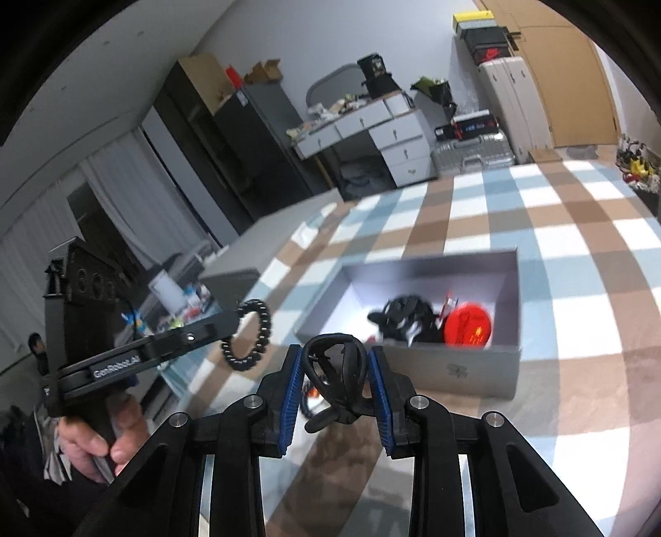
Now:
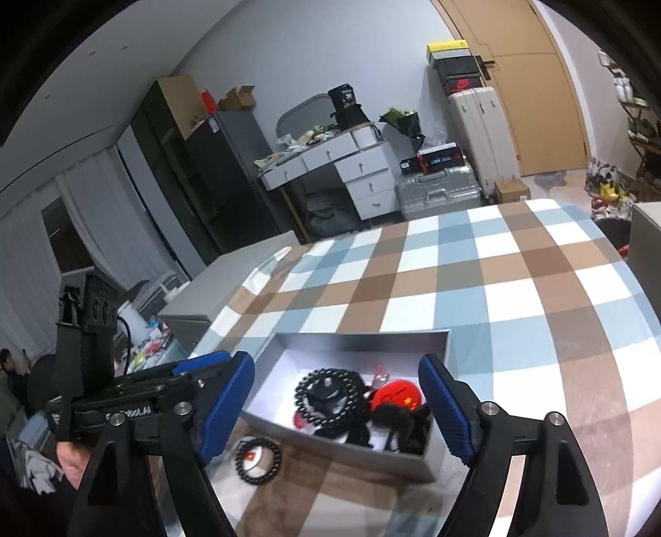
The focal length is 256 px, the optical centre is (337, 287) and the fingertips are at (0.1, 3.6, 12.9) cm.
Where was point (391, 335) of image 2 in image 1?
[460, 256]
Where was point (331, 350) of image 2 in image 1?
[398, 280]
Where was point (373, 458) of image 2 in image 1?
[459, 360]
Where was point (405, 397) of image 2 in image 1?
[473, 327]
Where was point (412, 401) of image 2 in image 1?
[481, 331]
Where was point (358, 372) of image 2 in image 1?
[428, 299]
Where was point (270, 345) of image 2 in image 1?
[334, 280]
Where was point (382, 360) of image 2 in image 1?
[450, 285]
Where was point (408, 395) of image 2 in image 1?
[477, 325]
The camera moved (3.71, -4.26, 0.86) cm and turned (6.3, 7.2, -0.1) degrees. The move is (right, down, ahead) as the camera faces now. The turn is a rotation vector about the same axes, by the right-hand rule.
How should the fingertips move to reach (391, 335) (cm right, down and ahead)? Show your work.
Same point in image 1: (460, 256)
Lens distortion: too large to triangulate
Depth by eye ≈ 19.5 cm
Right of the camera ≈ 4.2 cm
Down from the camera ≈ 3.8 cm
From the fingertips = (right, down, depth) - fingertips = (4.2, 3.8, 19.5) - (0.1, 3.6, 12.9) = (4.1, 0.2, 6.6) cm
If I closed now, would that point be between the fingertips? no
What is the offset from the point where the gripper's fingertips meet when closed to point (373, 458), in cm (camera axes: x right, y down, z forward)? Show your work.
Same point in image 1: (459, 360)
Lens distortion: too large to triangulate
Depth by eye ≈ 12.9 cm
Right of the camera ≈ 2.2 cm
Down from the camera ≈ 10.5 cm
From the fingertips = (right, down, depth) - fingertips = (2.2, 10.5, 12.9) - (0.1, 3.6, 12.9) = (2.1, 6.9, 0.0) cm
If I closed now, would that point be between the fingertips? no
